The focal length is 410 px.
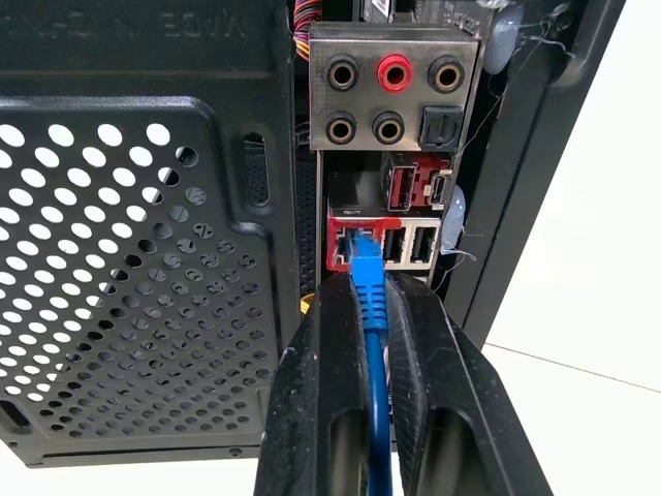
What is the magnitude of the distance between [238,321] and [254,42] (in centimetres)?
8.5

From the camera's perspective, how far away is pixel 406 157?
0.335 ft

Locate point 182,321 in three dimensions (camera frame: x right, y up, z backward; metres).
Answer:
(-0.047, -0.024, -0.133)

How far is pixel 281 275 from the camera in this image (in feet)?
0.41

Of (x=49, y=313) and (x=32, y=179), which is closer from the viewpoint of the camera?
(x=32, y=179)

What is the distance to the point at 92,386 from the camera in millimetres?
149

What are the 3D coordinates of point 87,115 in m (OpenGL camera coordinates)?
(-0.055, 0.031, -0.093)

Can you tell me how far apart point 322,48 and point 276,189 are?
0.04m

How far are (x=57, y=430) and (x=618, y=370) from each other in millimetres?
282

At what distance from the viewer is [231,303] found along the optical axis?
5.13 inches

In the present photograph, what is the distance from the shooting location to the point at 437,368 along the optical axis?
0.06 m

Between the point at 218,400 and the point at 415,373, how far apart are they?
117 mm

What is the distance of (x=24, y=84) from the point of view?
89 millimetres

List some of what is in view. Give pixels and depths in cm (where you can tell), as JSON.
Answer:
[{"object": "port", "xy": [350, 249], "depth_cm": 10.4}, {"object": "blue ethernet cable", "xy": [374, 342]}, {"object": "round audio jacks", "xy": [389, 75], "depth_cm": 9.0}]

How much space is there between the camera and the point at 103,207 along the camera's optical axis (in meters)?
0.11

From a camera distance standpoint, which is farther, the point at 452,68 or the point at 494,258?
the point at 494,258

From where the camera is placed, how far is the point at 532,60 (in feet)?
0.31

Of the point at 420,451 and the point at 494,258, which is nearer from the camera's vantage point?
the point at 420,451
